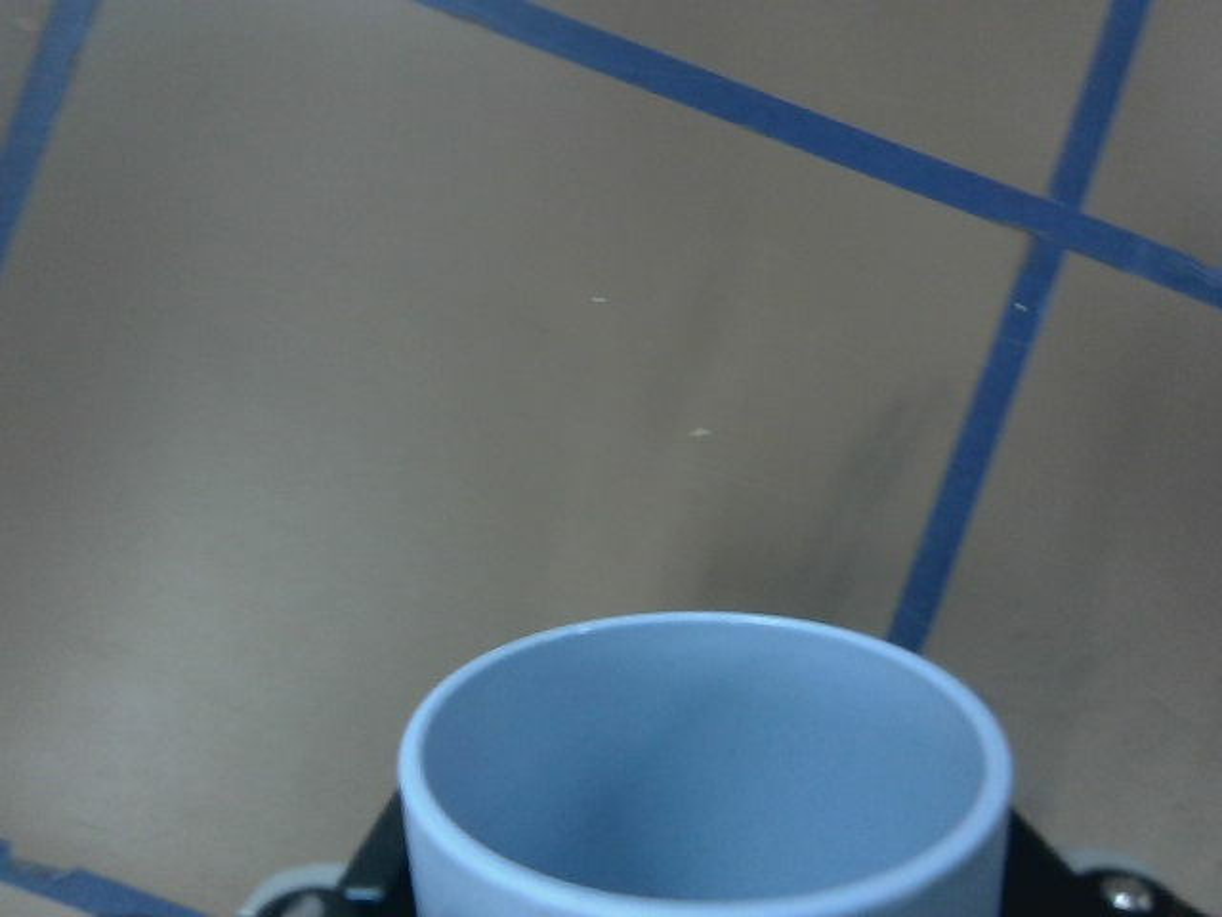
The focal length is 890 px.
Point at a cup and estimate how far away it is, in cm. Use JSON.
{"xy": [676, 763], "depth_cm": 14.6}
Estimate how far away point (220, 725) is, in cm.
21.5
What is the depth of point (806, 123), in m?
0.219
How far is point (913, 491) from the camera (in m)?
0.221
